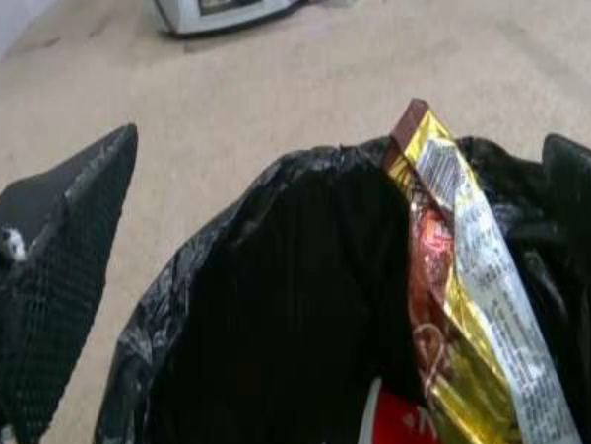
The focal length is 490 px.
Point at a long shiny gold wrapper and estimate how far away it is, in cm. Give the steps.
Pixel: (457, 290)
Edges: (409, 313), (518, 274)
Size in the image = √((518 − 409)² + (313 − 274)²) = 116 px
Physical size ≈ 6.5 cm
Distance from the camera = focal length × physical size ÷ size in the image = 490 × 6.5 ÷ 116 = 27.5 cm
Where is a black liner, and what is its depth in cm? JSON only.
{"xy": [275, 328], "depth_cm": 33.6}
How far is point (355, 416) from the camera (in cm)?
38.1
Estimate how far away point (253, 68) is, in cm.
120.1
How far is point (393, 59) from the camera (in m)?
1.09
